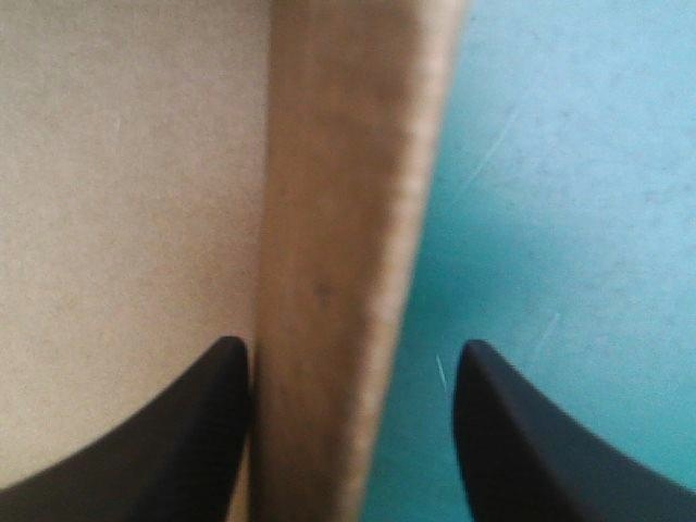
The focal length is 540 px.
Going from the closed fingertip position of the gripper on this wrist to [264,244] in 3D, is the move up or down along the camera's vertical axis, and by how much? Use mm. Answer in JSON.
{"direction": "up", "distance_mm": 30}

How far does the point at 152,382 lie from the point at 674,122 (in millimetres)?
160

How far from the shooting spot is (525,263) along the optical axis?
0.144 metres

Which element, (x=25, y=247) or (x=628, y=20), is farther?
(x=25, y=247)

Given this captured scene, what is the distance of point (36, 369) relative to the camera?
169mm

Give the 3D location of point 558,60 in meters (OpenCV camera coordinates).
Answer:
(0.051, -0.042, 0.131)

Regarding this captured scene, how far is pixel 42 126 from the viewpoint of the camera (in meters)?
0.149

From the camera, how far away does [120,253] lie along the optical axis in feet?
0.511

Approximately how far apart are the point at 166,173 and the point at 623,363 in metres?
0.135

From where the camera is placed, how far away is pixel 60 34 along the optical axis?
14.2cm

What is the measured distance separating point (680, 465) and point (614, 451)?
0.100 meters

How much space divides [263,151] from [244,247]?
2.8cm

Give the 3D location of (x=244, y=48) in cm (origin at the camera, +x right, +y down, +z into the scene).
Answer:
(-2.6, -4.8, 13.8)

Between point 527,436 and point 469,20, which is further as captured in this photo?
point 469,20

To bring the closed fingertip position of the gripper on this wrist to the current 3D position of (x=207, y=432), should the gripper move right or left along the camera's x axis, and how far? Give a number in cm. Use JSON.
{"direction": "left", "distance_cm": 2.4}

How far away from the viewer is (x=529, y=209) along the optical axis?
0.461 ft

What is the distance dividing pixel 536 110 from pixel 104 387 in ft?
0.489

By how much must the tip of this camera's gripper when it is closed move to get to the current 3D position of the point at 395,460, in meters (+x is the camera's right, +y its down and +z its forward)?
(0.013, 0.036, 0.041)

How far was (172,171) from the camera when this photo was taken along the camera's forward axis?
148mm

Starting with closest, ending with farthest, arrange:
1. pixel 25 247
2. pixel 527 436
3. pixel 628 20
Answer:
1. pixel 527 436
2. pixel 628 20
3. pixel 25 247

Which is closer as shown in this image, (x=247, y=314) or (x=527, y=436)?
(x=527, y=436)

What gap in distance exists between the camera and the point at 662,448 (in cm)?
15.3

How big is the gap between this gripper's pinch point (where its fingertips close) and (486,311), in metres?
0.047

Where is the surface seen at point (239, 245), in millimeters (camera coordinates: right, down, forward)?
(-30, 3, 151)

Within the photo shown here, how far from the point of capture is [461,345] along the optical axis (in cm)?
15.2

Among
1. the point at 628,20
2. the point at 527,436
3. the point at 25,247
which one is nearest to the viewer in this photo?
the point at 527,436

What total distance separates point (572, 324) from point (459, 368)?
1.94 inches
